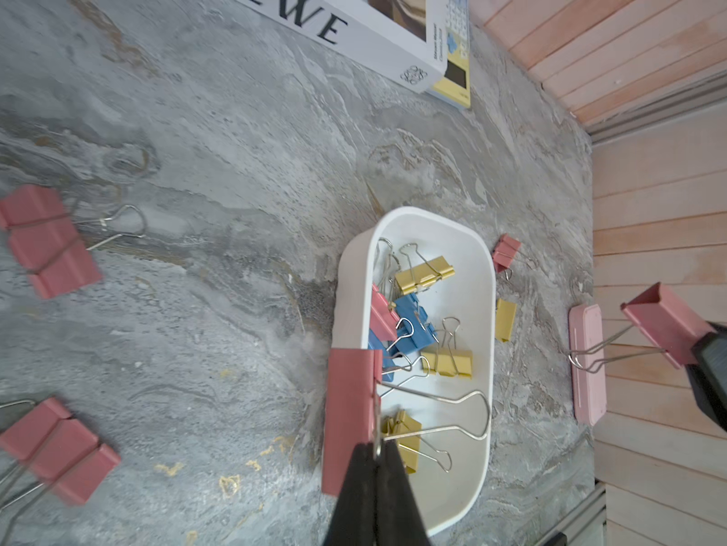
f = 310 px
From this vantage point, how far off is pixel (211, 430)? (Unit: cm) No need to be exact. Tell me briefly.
Pixel (211, 430) is at a depth of 21 cm.
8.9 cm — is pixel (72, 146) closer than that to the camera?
no
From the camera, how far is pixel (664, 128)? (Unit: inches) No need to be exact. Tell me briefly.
Pixel (664, 128) sits 23 in from the camera.
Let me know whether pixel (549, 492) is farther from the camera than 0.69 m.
no
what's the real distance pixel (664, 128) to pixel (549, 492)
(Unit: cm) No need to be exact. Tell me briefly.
Straight-line distance, pixel (664, 128) to pixel (549, 492): 68 cm.
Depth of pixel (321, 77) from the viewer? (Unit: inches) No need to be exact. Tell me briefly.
The depth of pixel (321, 77) is 11 in.
